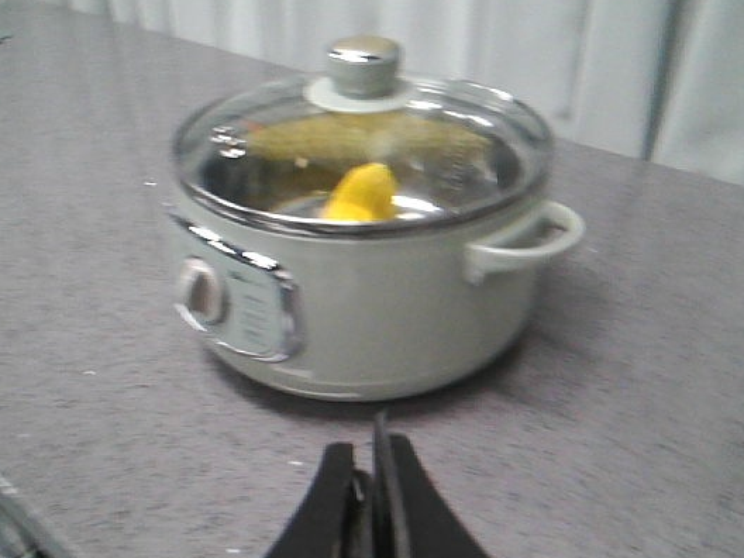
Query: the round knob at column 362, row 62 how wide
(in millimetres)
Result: Roughly 42 millimetres
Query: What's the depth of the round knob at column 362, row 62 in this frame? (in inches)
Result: Roughly 15.9 inches
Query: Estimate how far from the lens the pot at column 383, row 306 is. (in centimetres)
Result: Roughly 37.2 centimetres
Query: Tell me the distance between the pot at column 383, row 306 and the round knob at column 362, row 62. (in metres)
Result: Roughly 0.145 metres
